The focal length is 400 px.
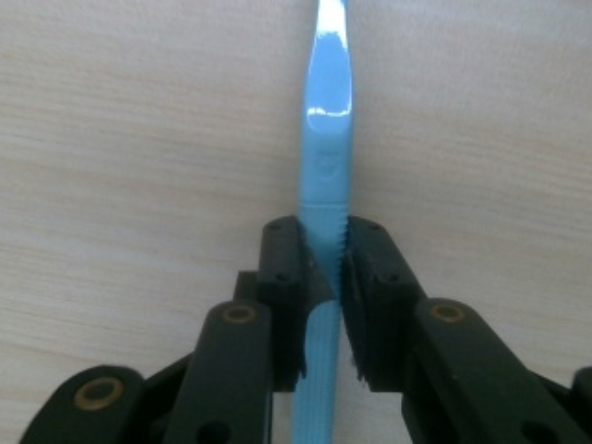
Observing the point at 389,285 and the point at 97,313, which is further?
the point at 97,313

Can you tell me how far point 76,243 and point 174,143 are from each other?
0.157 feet

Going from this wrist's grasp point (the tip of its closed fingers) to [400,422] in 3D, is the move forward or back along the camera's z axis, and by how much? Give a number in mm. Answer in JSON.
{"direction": "forward", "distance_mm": 29}

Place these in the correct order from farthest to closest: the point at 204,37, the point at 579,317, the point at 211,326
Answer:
the point at 579,317 > the point at 204,37 > the point at 211,326

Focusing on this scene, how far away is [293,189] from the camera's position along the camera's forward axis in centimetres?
12.4

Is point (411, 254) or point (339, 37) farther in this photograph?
point (411, 254)

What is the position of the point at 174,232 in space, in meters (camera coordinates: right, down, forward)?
(-0.039, 0.003, 0.128)

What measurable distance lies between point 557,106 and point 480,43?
29 mm

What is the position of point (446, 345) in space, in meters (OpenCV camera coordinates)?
(0.023, 0.019, 0.062)

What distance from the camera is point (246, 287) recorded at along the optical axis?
0.083 m

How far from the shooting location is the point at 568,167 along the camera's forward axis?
0.400 ft

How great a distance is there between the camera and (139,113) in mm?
119

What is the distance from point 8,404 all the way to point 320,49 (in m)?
0.166

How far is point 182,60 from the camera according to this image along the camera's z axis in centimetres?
11.5

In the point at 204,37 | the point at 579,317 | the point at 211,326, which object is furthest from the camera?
the point at 579,317

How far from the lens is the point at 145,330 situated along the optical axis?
0.138m

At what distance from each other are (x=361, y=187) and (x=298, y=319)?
60 mm

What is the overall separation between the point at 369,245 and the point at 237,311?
0.033m

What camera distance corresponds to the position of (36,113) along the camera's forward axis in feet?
0.392

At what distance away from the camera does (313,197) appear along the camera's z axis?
0.093 metres

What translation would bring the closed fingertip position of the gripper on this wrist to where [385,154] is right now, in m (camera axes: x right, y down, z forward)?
(0.021, -0.027, 0.009)

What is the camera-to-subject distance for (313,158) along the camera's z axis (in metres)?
0.090

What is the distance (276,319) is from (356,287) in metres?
0.020

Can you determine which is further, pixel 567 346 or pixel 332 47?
pixel 567 346

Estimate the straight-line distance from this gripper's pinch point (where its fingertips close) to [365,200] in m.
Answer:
0.024

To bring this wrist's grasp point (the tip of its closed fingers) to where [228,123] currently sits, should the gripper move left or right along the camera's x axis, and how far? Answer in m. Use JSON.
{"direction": "left", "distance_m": 0.026}

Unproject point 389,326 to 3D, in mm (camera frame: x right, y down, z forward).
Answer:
(17, 19, 75)
